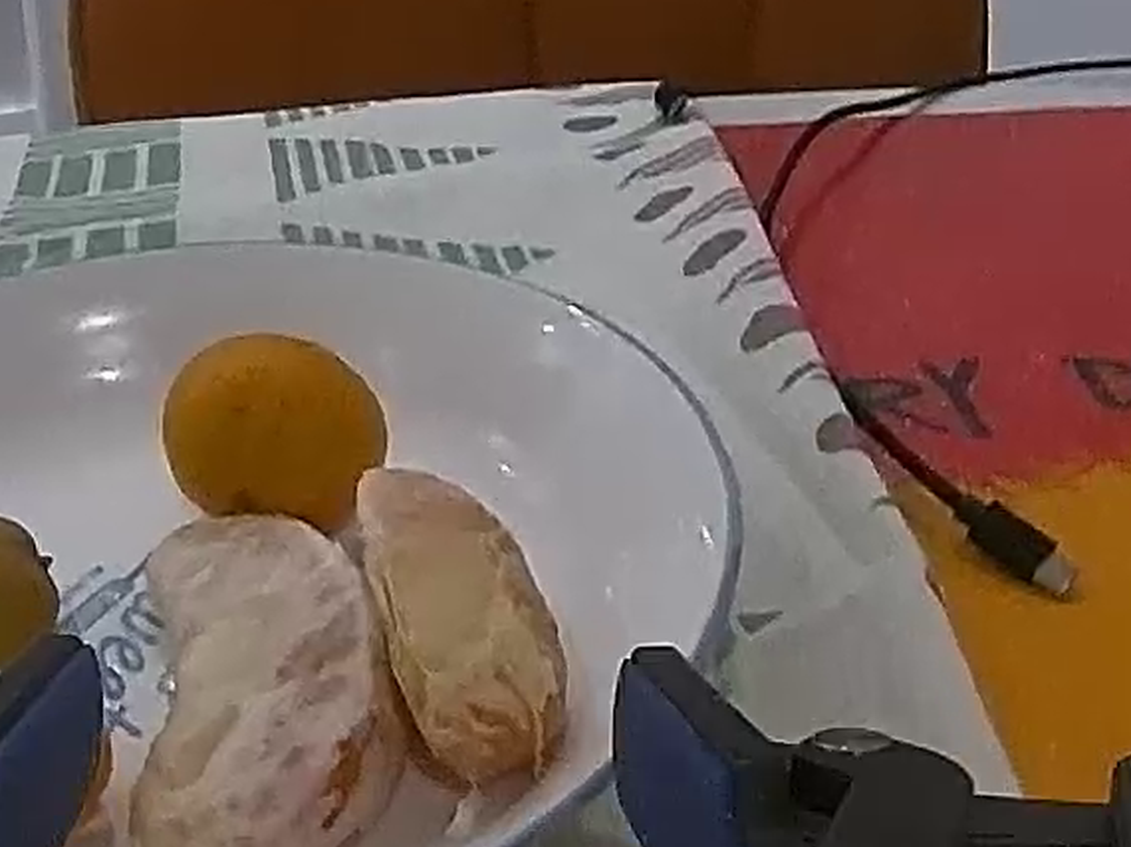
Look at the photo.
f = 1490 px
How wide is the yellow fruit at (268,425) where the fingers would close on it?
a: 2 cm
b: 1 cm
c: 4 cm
c
